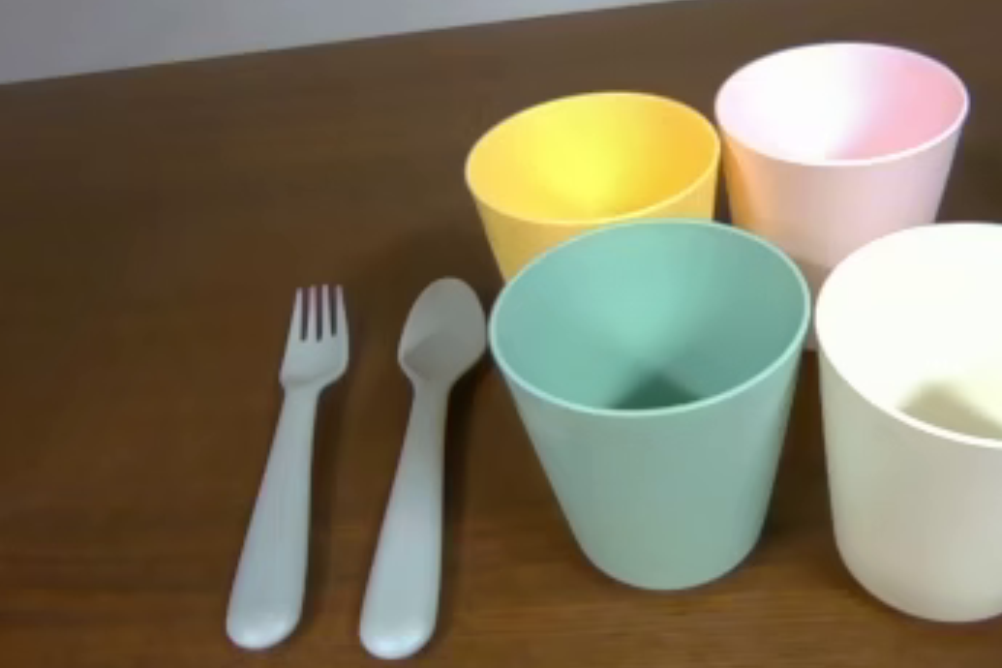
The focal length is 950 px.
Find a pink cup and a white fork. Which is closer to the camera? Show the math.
Pink cup: pixel (840, 114), depth ≈ 32.1 cm
White fork: pixel (265, 588), depth ≈ 28.4 cm
Compare the depths: 28.4 < 32.1
Answer: white fork
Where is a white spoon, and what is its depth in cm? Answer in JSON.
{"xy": [448, 338], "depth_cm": 35.4}
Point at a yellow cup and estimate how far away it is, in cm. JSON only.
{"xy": [602, 158], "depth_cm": 31.9}
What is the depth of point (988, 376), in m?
0.26
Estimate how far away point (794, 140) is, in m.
0.33
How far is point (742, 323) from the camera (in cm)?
25.9
